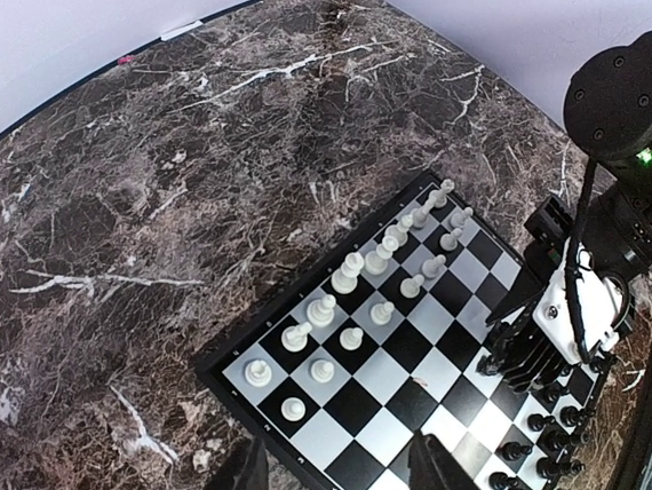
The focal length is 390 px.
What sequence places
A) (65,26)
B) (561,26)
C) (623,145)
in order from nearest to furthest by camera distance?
(623,145), (65,26), (561,26)

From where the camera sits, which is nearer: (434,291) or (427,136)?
(434,291)

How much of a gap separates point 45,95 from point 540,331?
51.5 cm

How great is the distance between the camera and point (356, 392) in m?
0.263

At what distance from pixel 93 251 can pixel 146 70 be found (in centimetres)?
22.7

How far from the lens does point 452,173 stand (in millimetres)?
402

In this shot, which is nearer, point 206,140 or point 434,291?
point 434,291

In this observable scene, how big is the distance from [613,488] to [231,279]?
0.428 m

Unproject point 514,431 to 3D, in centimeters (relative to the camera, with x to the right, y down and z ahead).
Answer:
(15.2, 15.1, 26.9)

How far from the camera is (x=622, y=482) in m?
0.274

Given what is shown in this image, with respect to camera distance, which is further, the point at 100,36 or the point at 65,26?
the point at 100,36

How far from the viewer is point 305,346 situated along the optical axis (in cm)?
27.2

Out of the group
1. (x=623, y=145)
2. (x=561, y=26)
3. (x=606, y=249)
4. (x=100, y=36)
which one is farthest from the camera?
(x=561, y=26)

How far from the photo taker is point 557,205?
0.241m

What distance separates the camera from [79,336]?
252 mm

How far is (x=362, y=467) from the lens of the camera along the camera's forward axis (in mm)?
239

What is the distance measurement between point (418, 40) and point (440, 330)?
0.436m

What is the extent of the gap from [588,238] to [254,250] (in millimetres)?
245

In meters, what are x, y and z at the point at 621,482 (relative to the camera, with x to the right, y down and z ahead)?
(0.307, 0.247, 0.274)

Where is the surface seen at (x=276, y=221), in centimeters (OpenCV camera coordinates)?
(-4.2, -2.0, 33.2)

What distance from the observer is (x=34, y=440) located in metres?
0.208

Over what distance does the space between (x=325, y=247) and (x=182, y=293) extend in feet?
0.403

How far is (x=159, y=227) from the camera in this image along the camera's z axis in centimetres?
30.7
